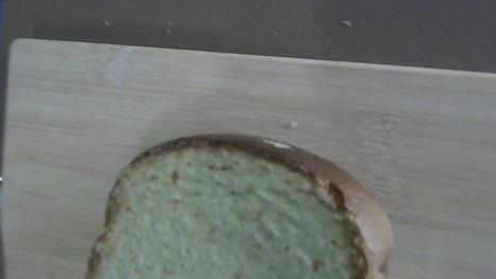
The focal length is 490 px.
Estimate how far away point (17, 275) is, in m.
0.22
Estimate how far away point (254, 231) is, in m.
0.15
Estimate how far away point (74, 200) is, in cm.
20.9
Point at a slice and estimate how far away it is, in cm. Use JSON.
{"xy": [241, 249], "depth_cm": 15.6}
